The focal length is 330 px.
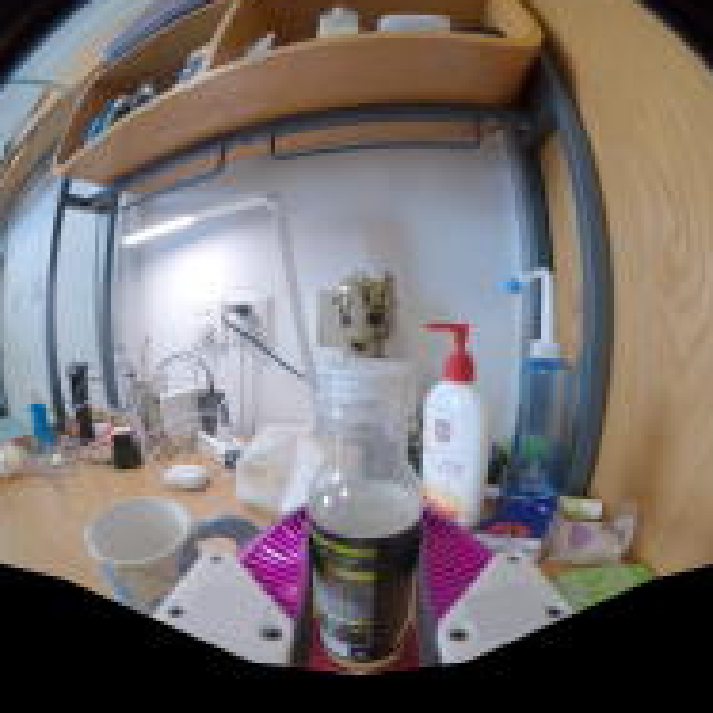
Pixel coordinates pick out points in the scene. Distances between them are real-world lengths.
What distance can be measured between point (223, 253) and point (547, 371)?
55.2 cm

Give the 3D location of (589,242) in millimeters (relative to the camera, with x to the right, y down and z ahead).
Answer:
(240, -122, 267)

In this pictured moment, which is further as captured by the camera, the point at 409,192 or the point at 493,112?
the point at 409,192

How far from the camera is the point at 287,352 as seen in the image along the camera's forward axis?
0.559 metres

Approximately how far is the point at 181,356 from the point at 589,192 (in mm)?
708

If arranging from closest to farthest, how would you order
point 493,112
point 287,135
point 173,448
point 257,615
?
1. point 257,615
2. point 493,112
3. point 287,135
4. point 173,448

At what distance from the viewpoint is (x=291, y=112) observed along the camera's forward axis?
382 mm

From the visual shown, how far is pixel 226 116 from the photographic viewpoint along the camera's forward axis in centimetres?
36.0

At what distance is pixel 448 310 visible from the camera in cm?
50.7

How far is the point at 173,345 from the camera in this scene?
604 mm

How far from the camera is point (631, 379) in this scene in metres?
0.237

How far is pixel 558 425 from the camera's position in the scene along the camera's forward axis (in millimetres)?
309

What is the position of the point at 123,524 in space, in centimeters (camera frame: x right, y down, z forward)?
(-17.9, 12.5, 18.1)

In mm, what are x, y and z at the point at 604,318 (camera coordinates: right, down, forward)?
(256, -43, 272)

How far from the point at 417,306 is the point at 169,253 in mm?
502

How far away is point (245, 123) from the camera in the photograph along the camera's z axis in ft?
1.293

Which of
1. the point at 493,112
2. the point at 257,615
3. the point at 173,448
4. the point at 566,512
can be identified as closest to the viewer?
the point at 257,615

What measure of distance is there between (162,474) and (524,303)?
23.51 inches

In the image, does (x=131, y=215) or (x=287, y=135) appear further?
(x=131, y=215)

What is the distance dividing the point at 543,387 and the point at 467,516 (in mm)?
154

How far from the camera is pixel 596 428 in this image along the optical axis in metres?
0.287

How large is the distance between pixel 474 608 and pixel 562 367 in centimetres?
31.4

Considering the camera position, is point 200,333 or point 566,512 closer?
point 566,512
